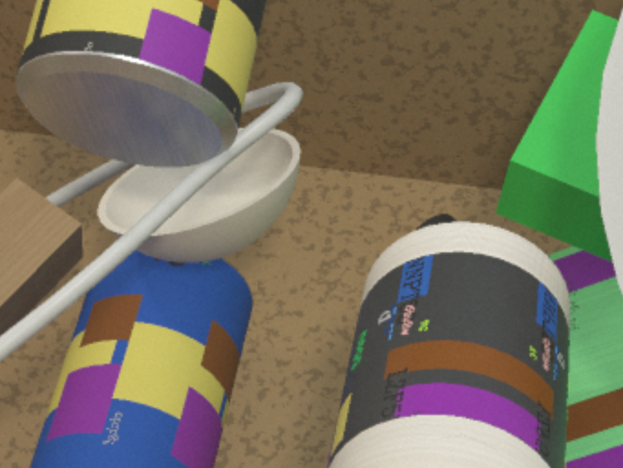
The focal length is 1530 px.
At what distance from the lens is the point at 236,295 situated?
60.7 cm

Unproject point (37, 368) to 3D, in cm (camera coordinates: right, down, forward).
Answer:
(-11.5, 5.6, 64.5)

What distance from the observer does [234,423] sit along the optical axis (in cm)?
62.5

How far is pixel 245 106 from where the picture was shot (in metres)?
0.588

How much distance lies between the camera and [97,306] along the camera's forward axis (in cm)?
59.1

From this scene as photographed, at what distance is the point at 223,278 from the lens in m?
0.603

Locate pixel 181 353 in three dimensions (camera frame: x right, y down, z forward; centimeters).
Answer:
(-4.9, 4.5, 57.3)

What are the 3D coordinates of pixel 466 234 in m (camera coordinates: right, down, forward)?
(0.046, 0.000, 0.450)

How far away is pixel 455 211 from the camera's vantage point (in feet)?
2.295

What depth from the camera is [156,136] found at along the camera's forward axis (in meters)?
0.517

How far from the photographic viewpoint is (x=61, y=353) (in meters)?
0.649

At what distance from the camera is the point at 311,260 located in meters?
0.681
